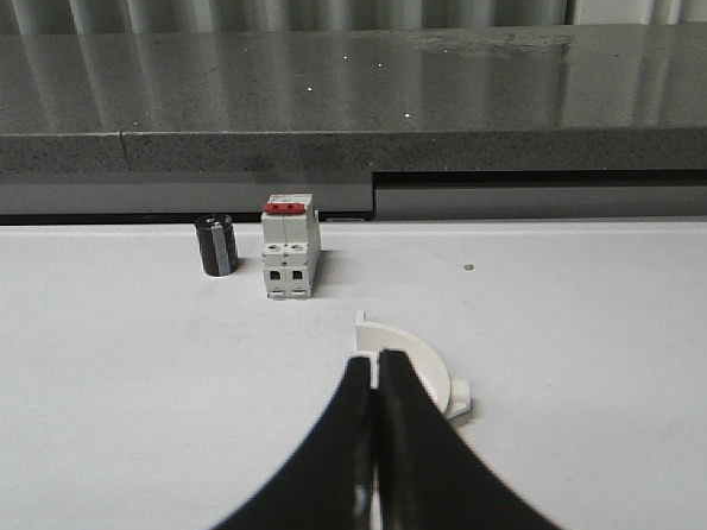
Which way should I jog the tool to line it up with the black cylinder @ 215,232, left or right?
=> left
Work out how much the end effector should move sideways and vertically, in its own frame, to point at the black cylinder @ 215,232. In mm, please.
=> left: 137 mm and down: 92 mm
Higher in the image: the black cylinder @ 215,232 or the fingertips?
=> the black cylinder @ 215,232
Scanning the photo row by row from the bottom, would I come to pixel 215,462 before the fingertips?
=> yes
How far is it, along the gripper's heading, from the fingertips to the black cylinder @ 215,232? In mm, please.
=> 351 mm
